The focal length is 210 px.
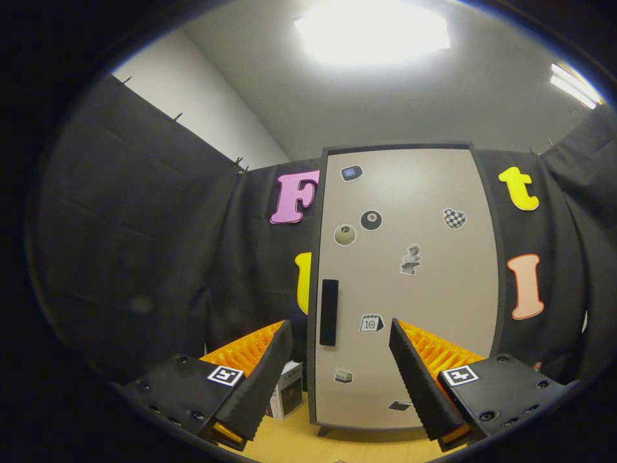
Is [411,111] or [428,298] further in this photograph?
[411,111]

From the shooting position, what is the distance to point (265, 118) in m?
2.211

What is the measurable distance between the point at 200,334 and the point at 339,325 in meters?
0.864

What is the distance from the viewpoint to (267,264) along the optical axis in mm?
986

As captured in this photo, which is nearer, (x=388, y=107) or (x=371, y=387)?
(x=371, y=387)

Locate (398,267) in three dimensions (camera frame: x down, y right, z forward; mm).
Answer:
(73, 159, 347)

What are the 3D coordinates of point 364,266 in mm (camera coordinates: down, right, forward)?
(74, 103, 373)

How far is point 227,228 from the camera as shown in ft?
3.775

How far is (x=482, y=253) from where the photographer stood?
285mm

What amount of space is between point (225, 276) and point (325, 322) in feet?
2.640

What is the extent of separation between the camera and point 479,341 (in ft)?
0.760

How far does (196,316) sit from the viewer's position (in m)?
0.849

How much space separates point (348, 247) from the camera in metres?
0.398

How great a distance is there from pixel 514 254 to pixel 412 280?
669 millimetres

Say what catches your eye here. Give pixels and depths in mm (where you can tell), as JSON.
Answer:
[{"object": "tall beige shoe cabinet", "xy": [418, 211], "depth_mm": 364}, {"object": "small black-and-white box", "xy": [287, 399]}, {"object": "black vertical handle", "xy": [328, 312], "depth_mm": 357}, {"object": "wooden floor", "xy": [308, 444]}]

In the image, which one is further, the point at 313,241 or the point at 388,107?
the point at 388,107

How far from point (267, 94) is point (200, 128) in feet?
2.928

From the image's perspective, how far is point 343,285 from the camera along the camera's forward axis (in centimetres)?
37.7
